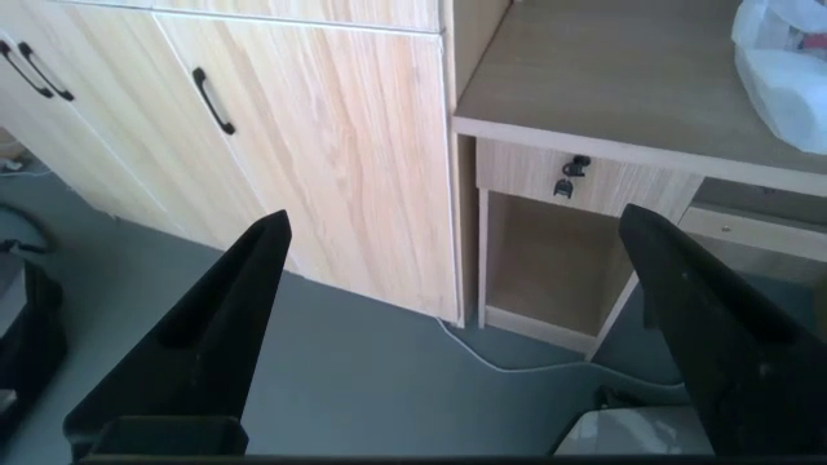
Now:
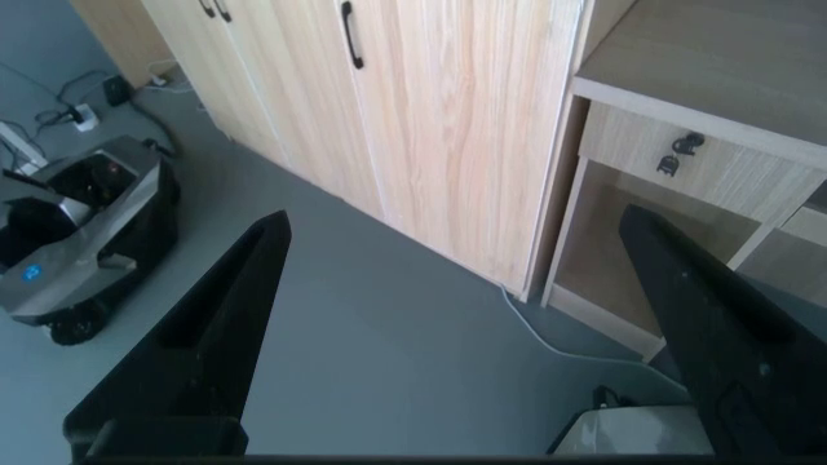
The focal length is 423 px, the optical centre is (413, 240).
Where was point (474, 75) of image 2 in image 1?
[353, 127]
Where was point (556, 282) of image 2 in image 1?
[488, 304]
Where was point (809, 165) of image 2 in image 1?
[686, 172]
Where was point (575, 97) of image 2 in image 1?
[459, 135]
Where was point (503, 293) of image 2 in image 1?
[439, 323]
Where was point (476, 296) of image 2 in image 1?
[412, 332]
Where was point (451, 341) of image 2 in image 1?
[396, 387]
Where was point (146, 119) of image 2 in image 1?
[5, 212]
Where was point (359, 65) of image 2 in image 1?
[230, 130]
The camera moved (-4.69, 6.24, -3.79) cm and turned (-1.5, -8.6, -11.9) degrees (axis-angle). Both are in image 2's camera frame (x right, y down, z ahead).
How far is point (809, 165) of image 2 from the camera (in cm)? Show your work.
Match in image 1: (686, 172)
Lens distortion: small
With the camera's turn undone = (686, 172) rotated by (1.5, 8.6, 11.9) degrees = (798, 224)
Disparity in y = 224 - 165 = 59 px
Pixels from centre = 224 - 240 = -16 px
Depth = (focal length * move down - pixels from centre * move ahead) / disparity = (423 * 6.24 - (-16) * (-3.79)) / 59 = (2639.52 - 60.64) / 59 = 2578.88 / 59 = 43.7 cm
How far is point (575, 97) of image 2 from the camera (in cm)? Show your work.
Match in image 1: (459, 135)
Lens distortion: small
With the camera's turn undone = (459, 135) rotated by (1.5, 8.6, 11.9) degrees = (548, 139)
Disparity in y = 139 - 97 = 42 px
Pixels from centre = 139 - 240 = -101 px
Depth = (focal length * move down - pixels from centre * move ahead) / disparity = (423 * 6.24 - (-101) * (-3.79)) / 42 = (2639.52 - 382.79) / 42 = 2256.73 / 42 = 53.7 cm
